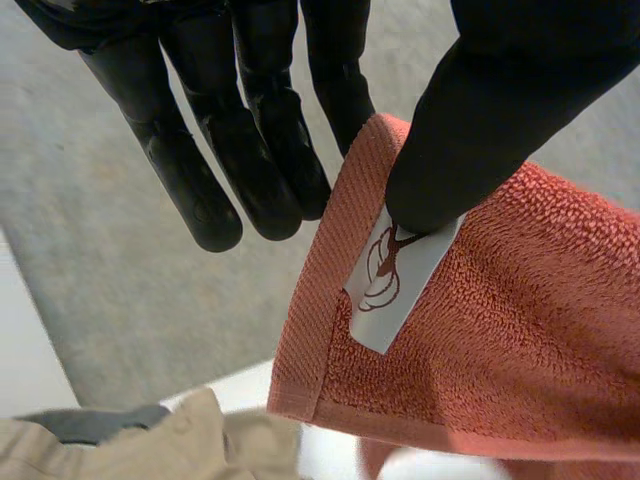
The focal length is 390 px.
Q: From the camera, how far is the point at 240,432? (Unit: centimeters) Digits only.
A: 48.9
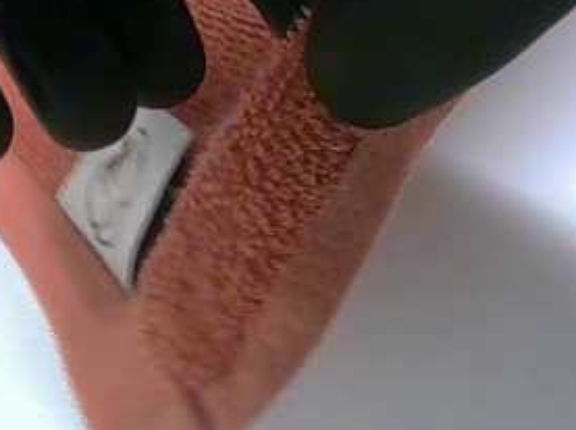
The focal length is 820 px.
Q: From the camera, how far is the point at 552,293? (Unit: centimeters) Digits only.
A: 17.8
